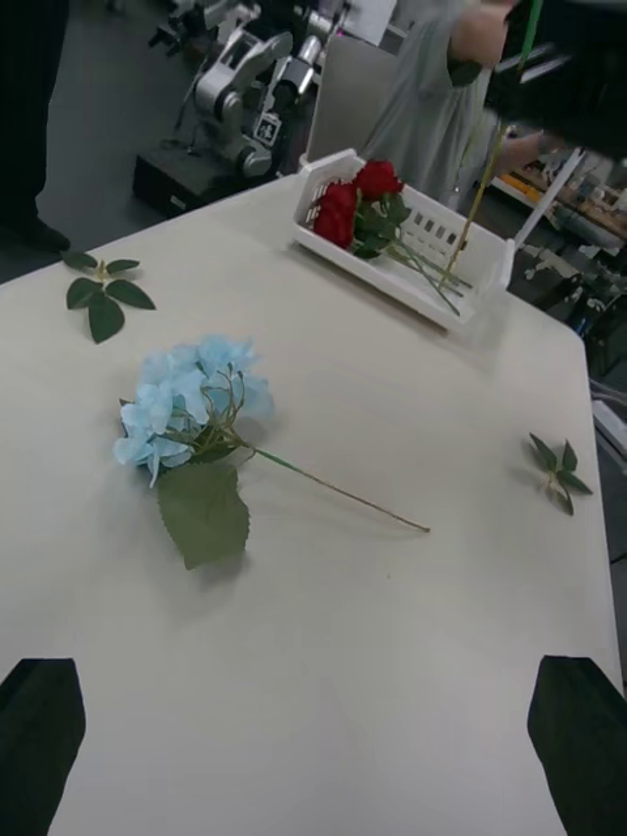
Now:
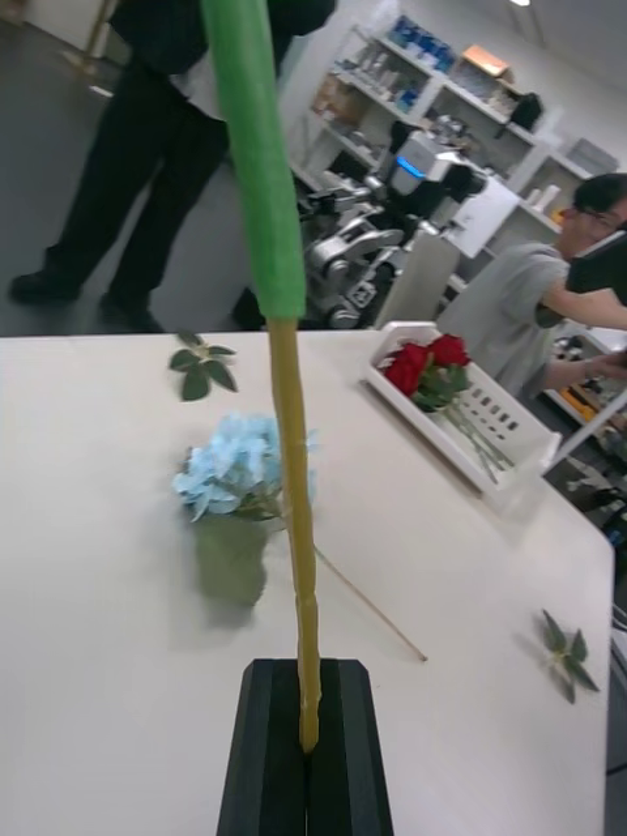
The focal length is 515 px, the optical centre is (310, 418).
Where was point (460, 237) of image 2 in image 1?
[359, 21]
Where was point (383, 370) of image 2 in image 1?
[311, 224]
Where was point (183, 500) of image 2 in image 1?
[133, 464]
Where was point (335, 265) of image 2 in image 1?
[227, 101]
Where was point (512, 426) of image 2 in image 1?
[463, 245]
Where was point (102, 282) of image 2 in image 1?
out of view
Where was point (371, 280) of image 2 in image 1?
[272, 108]
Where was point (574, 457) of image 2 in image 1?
[528, 245]
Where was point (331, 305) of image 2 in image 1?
[237, 150]
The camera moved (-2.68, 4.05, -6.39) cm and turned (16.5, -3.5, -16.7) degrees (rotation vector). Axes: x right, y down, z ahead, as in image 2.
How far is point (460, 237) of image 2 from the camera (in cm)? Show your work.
Same point in image 1: (359, 21)
Lens distortion: too large to triangulate
Depth by eye ≈ 309.2 cm
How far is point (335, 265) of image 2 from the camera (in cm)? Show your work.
Same point in image 1: (227, 101)
Lens distortion: small
Corrected for the turn = (227, 101) rotated by (-16.5, 3.5, 16.7) degrees = (330, 273)
Disparity in y = 273 - 265 = 8 px, too small to triangulate
Depth by eye ≈ 234.6 cm
